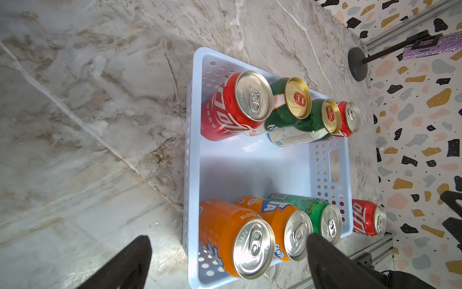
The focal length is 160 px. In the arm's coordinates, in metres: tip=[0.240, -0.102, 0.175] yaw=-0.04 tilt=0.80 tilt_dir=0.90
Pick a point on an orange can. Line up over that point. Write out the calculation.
Orange can: pixel (236, 236)
Going straight down, the gripper lands at: (186, 214)
Error right in the picture ≈ 0.039 m
Error up in the picture ≈ -0.016 m
Picture right, in the arm's axes = (cos(yaw), sin(yaw)) = (cos(-0.04), sin(-0.04)) = (0.999, -0.040)
Picture up, in the arm's axes = (-sin(yaw), cos(yaw)) = (0.040, 0.999)
Move = error right · picture right + error up · picture up = 0.039 · (0.999, -0.040) + (-0.016) · (0.040, 0.999) = (0.038, -0.018) m
Goal = tip + move = (0.240, -0.102) + (0.038, -0.018) = (0.278, -0.120) m
Length of the move = √(0.038² + (-0.018)²) = 0.042 m
Lined up to begin with (within 0.02 m)? 0.042 ≥ 0.02, so no
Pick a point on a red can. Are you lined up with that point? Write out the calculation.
Red can: pixel (238, 107)
Going straight down, the gripper lands at: (186, 214)
Error right in the picture ≈ 0.040 m
Error up in the picture ≈ 0.102 m
Picture right, in the arm's axes = (cos(yaw), sin(yaw)) = (cos(-0.04), sin(-0.04)) = (0.999, -0.040)
Picture up, in the arm's axes = (-sin(yaw), cos(yaw)) = (0.040, 0.999)
Move = error right · picture right + error up · picture up = 0.040 · (0.999, -0.040) + 0.102 · (0.040, 0.999) = (0.044, 0.100) m
Goal = tip + move = (0.240, -0.102) + (0.044, 0.100) = (0.284, -0.002) m
Length of the move = √(0.044² + 0.100²) = 0.109 m
Lined up (within 0.02 m)? 0.109 ≥ 0.02, so no
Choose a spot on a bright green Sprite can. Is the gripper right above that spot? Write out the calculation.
Bright green Sprite can: pixel (323, 213)
Going straight down, the gripper lands at: (186, 214)
Error right in the picture ≈ 0.182 m
Error up in the picture ≈ -0.012 m
Picture right, in the arm's axes = (cos(yaw), sin(yaw)) = (cos(-0.04), sin(-0.04)) = (0.999, -0.040)
Picture up, in the arm's axes = (-sin(yaw), cos(yaw)) = (0.040, 0.999)
Move = error right · picture right + error up · picture up = 0.182 · (0.999, -0.040) + (-0.012) · (0.040, 0.999) = (0.181, -0.019) m
Goal = tip + move = (0.240, -0.102) + (0.181, -0.019) = (0.421, -0.121) m
Length of the move = √(0.181² + (-0.019)²) = 0.182 m
Lined up (within 0.02 m)? 0.182 ≥ 0.02, so no
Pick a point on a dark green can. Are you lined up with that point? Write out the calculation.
Dark green can: pixel (291, 91)
Going straight down, the gripper lands at: (186, 214)
Error right in the picture ≈ 0.123 m
Error up in the picture ≈ 0.139 m
Picture right, in the arm's axes = (cos(yaw), sin(yaw)) = (cos(-0.04), sin(-0.04)) = (0.999, -0.040)
Picture up, in the arm's axes = (-sin(yaw), cos(yaw)) = (0.040, 0.999)
Move = error right · picture right + error up · picture up = 0.123 · (0.999, -0.040) + 0.139 · (0.040, 0.999) = (0.128, 0.134) m
Goal = tip + move = (0.240, -0.102) + (0.128, 0.134) = (0.368, 0.032) m
Length of the move = √(0.128² + 0.134²) = 0.185 m
Lined up (within 0.02 m)? 0.185 ≥ 0.02, so no
